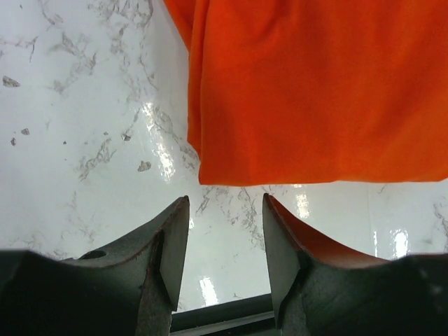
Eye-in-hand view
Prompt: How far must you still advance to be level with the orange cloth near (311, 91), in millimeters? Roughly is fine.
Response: Approx. 50 mm.

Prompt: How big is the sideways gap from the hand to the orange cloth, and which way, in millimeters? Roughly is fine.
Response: 48 mm to the right.

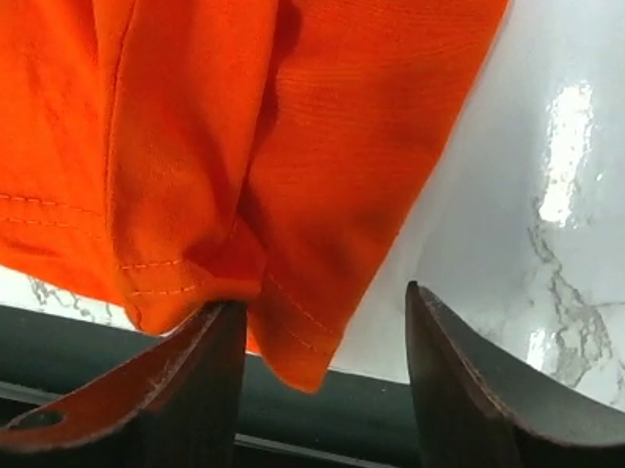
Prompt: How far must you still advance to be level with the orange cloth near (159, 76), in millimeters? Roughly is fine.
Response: Approx. 25 mm.

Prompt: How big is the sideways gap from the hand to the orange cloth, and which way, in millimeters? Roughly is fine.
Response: 34 mm to the left.

